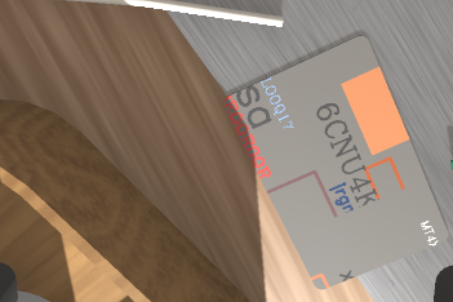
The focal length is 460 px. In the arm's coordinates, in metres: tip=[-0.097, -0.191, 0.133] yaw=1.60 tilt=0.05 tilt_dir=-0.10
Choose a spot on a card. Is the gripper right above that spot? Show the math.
Card: pixel (338, 163)
Where the gripper would land: (227, 161)
Error right in the image ≈ 0.040 m
Error up in the image ≈ 0.001 m
Image right, in the arm's axes = (cos(yaw), sin(yaw)) = (cos(1.60), sin(1.60)) = (-0.029, 1.000)
Image up, in the arm's axes = (-sin(yaw), cos(yaw)) = (-1.000, -0.029)
Move = error right × image right + error up × image up = 0.040 × (-0.029, 1.000) + 0.001 × (-1.000, -0.029) = (-0.002, 0.040) m
Goal = tip + move = (-0.097, -0.191) + (-0.002, 0.040) = (-0.099, -0.151) m
Distance to move = √((-0.002)² + 0.040²) = 0.040 m
Lined up (within 0.02 m)? 0.040 ≥ 0.02, so no
